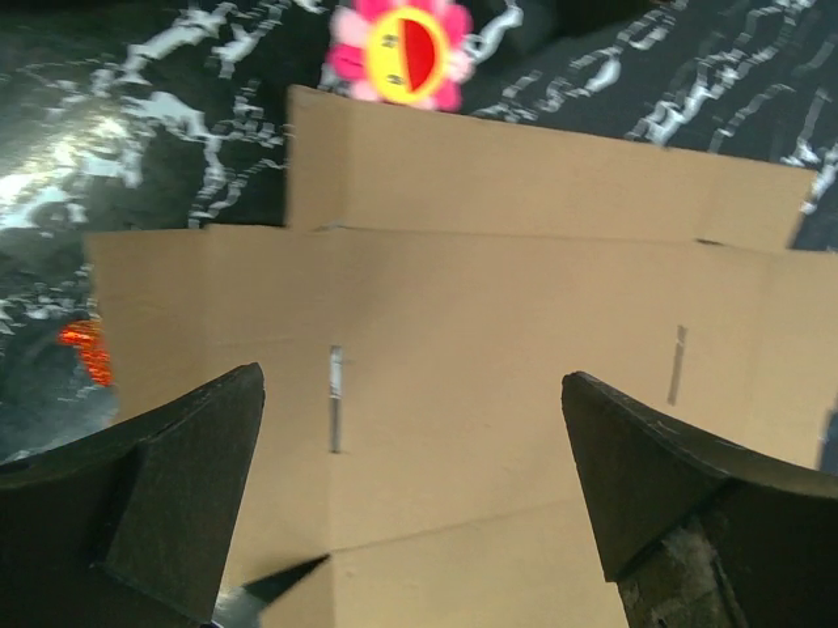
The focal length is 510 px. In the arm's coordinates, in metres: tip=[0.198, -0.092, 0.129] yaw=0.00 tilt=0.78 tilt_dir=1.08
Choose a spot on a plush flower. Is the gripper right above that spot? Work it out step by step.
Plush flower: pixel (356, 25)
Where the gripper would land: (318, 315)
Error right in the image: about 0.015 m
Error up in the image: about 0.129 m
Image right, in the arm's axes = (cos(yaw), sin(yaw)) = (cos(0.00), sin(0.00)) = (1.000, 0.000)
Image up, in the arm's axes = (-sin(yaw), cos(yaw)) = (0.000, 1.000)
Move = error right * image right + error up * image up = 0.015 * (1.000, 0.000) + 0.129 * (0.000, 1.000) = (0.015, 0.129) m
Goal = tip + move = (0.198, -0.092) + (0.015, 0.129) = (0.213, 0.037) m
Length of the move = sqrt(0.015^2 + 0.129^2) = 0.130 m
Lined up (within 0.02 m)? 0.130 >= 0.02, so no
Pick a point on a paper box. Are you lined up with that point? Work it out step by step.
Paper box: pixel (464, 262)
Where the gripper would land: (318, 315)
Error right in the image: about 0.082 m
Error up in the image: about 0.024 m
Image right, in the arm's axes = (cos(yaw), sin(yaw)) = (cos(0.00), sin(0.00)) = (1.000, 0.000)
Image up, in the arm's axes = (-sin(yaw), cos(yaw)) = (0.000, 1.000)
Move = error right * image right + error up * image up = 0.082 * (1.000, 0.000) + 0.024 * (0.000, 1.000) = (0.082, 0.024) m
Goal = tip + move = (0.198, -0.092) + (0.082, 0.024) = (0.280, -0.068) m
Length of the move = sqrt(0.082^2 + 0.024^2) = 0.085 m
Lined up (within 0.02 m)? 0.085 >= 0.02, so no
